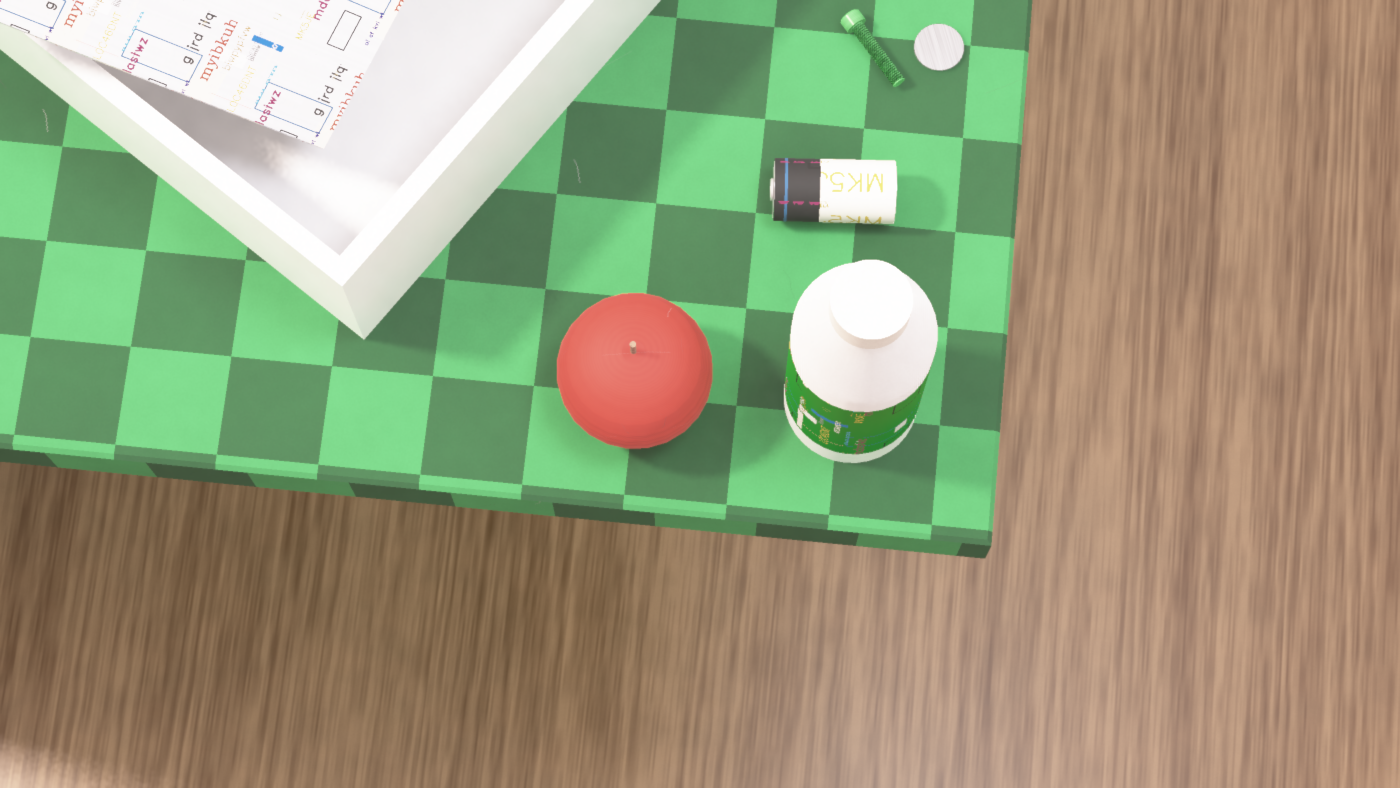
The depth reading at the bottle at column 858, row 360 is 103.6cm.
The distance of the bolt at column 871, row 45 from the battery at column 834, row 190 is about 7.5cm.
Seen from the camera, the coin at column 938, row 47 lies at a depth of 119.0cm.
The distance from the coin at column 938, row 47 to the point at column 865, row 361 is 20.8cm.
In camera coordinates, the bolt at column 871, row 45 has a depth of 118.5cm.
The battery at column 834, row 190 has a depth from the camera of 114.9cm.
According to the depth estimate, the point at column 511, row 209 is 117.4cm from the camera.
